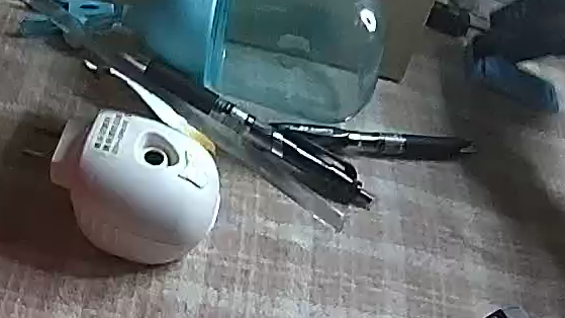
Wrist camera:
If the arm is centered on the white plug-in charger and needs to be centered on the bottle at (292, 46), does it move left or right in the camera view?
right

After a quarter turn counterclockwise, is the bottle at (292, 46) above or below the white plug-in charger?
above

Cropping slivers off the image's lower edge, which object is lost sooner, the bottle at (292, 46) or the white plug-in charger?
the white plug-in charger

